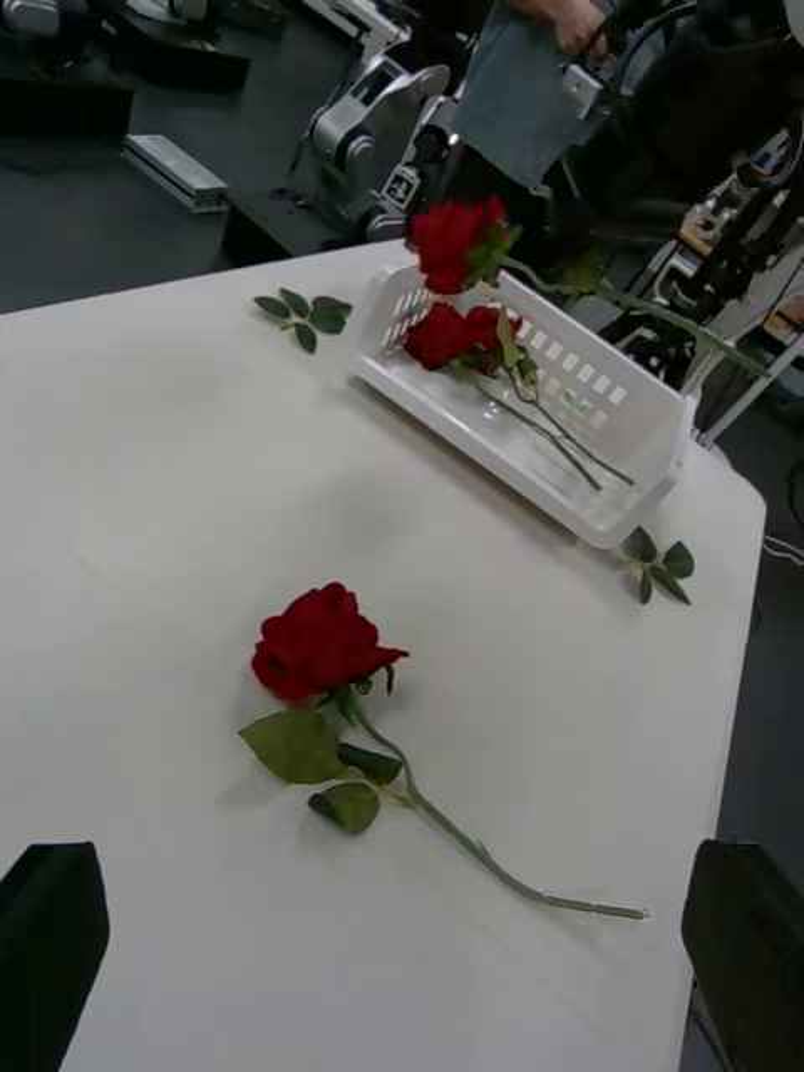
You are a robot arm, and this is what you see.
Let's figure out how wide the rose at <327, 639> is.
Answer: Somewhere near 7.9 cm.
